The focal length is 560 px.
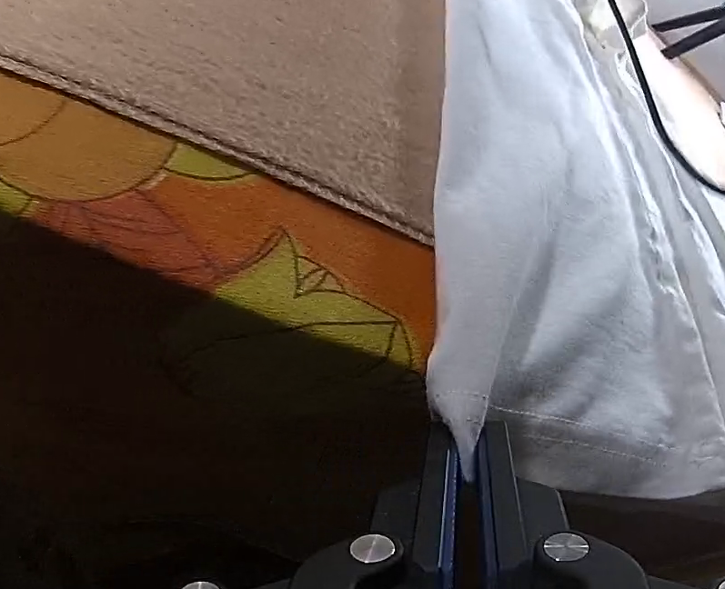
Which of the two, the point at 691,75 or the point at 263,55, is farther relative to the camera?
the point at 691,75

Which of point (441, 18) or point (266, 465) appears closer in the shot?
point (266, 465)

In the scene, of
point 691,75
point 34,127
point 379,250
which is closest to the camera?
point 34,127

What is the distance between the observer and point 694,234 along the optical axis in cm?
21.8

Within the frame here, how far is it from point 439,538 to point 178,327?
65mm

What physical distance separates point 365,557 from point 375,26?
175mm

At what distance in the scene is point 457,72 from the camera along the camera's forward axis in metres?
0.187

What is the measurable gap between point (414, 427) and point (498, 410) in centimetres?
2.1

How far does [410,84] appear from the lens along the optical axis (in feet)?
0.586

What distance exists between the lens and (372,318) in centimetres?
12.1

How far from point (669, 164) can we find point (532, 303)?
158 millimetres

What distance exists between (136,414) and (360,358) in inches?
2.41

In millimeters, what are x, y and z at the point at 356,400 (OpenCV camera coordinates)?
(-2, 24, 126)

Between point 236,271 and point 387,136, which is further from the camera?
point 387,136

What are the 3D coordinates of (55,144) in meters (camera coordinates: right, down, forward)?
(-0.065, -0.030, 0.102)

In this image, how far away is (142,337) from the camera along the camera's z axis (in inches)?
4.41

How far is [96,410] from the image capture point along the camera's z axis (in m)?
0.131

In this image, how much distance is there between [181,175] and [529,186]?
108mm

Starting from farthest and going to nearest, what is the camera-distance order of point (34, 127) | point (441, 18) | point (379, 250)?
point (441, 18), point (379, 250), point (34, 127)

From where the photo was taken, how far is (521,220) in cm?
15.9

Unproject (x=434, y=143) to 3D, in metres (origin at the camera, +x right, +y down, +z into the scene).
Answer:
(0.021, -0.046, 0.167)

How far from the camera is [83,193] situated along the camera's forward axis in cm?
10.0

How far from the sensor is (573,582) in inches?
2.67
